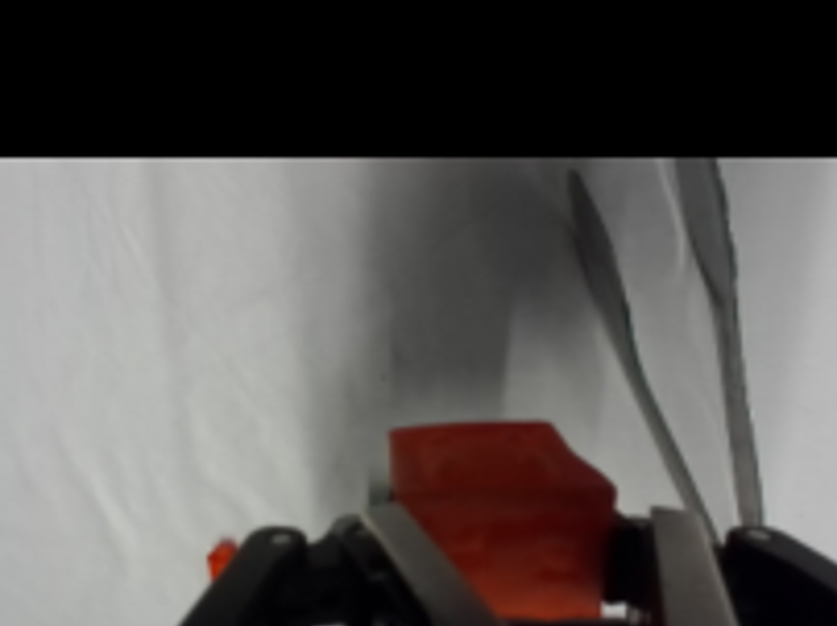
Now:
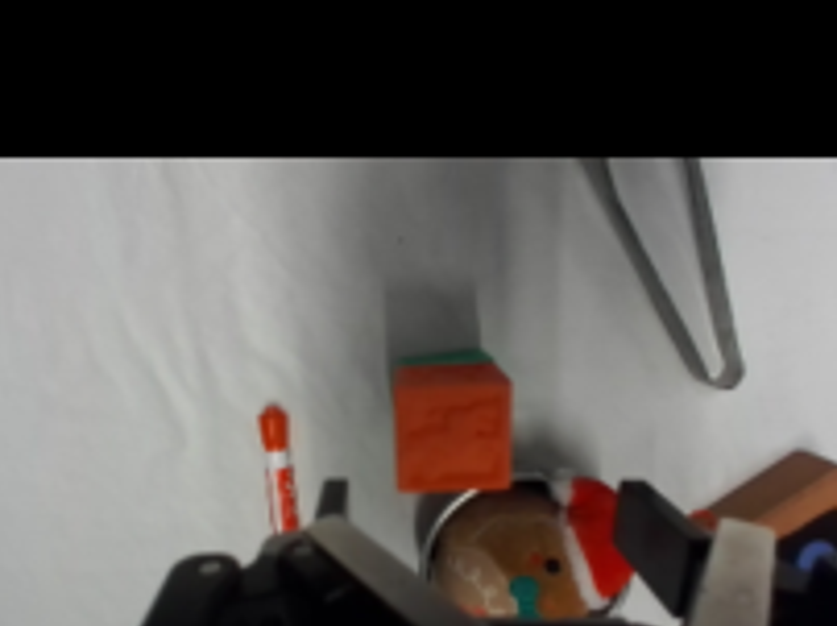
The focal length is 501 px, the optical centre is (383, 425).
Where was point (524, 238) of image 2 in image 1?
[527, 387]
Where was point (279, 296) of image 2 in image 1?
[241, 425]
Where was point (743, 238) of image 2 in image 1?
[781, 410]
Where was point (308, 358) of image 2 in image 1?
[270, 495]
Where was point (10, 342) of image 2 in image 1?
out of view
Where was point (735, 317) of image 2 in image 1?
[762, 493]
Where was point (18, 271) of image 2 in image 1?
out of view
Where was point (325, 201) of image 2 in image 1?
[300, 326]
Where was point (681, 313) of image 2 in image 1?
[701, 483]
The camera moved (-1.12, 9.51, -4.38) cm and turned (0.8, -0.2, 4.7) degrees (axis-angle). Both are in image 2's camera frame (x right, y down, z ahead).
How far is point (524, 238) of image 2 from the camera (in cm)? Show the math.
In image 1: (527, 387)
Lens distortion: small
With the camera's turn undone = (527, 387) rotated by (-0.8, 0.2, -4.7) degrees = (525, 382)
Disparity in y = 382 - 238 = 144 px
Pixels from centre = 382 - 425 = -43 px
Depth = (focal length × move down - pixels from centre × move ahead) / disparity = (501 × 9.51 - (-43) × (-4.38)) / 144 = (4764.51 - 188.34) / 144 = 4576.17 / 144 = 31.8 cm
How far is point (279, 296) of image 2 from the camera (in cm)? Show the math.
In image 1: (241, 425)
Lens distortion: small
With the camera's turn undone = (241, 425) rotated by (-0.8, 0.2, -4.7) degrees = (244, 444)
Disparity in y = 444 - 296 = 148 px
Pixels from centre = 444 - 425 = 19 px
Depth = (focal length × move down - pixels from centre × move ahead) / disparity = (501 × 9.51 - 19 × (-4.38)) / 148 = (4764.51 - (-83.22)) / 148 = 4847.73 / 148 = 32.8 cm
